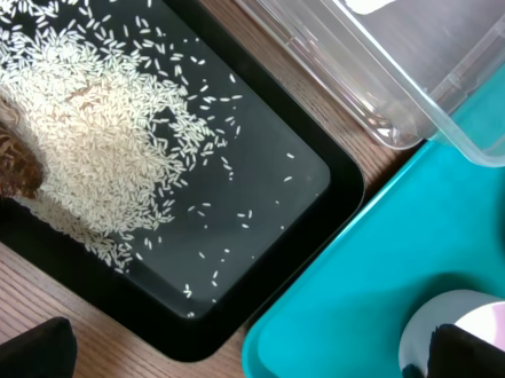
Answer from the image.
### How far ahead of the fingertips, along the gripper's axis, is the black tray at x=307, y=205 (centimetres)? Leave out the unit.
18.5

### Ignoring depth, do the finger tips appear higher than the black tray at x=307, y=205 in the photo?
no

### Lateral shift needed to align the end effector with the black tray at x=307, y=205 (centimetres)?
4.1 to the right

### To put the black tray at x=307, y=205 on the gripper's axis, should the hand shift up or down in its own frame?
down

